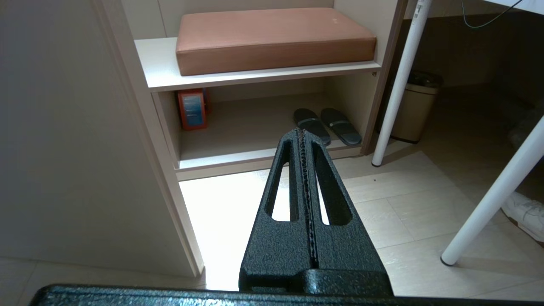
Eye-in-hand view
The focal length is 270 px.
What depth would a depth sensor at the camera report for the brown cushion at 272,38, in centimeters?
94.9 cm.
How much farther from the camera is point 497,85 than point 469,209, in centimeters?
82.9 cm.
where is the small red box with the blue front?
it's on the lower shelf, at the left side.
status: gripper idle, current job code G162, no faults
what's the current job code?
the current job code is G162.
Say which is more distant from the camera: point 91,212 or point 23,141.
Point 91,212.
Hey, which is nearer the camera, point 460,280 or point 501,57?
Point 460,280.
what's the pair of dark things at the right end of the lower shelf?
a pair of slippers
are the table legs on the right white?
yes, they're white
